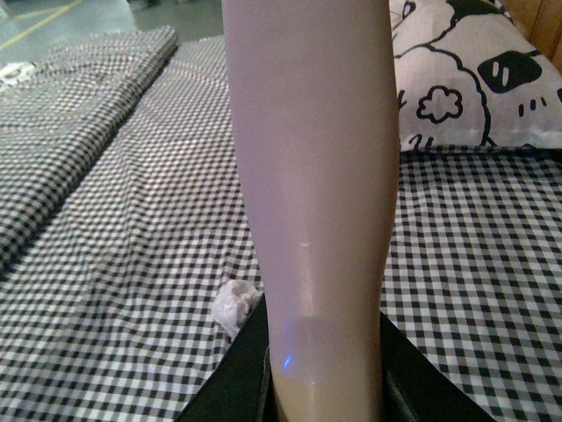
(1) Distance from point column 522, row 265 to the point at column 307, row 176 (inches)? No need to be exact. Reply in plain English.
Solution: Straight line: 21 inches.
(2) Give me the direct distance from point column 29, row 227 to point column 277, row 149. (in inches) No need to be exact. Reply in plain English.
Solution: About 33 inches apart.
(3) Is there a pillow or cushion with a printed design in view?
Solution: Yes, a white one with black drawings is at the upper right.
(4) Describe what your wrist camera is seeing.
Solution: A long, smooth, pinkish-tan object reaches down the middle of the view to dark gripper parts at the bottom edge. Behind it is black-and-white checkered fabric with a small crumpled whitish item lying on it. A white cushion with black cartoon-like drawings is at the upper right.
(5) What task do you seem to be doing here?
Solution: Possibly picking up the crumpled item
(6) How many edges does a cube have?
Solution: A cube has twelve edges.
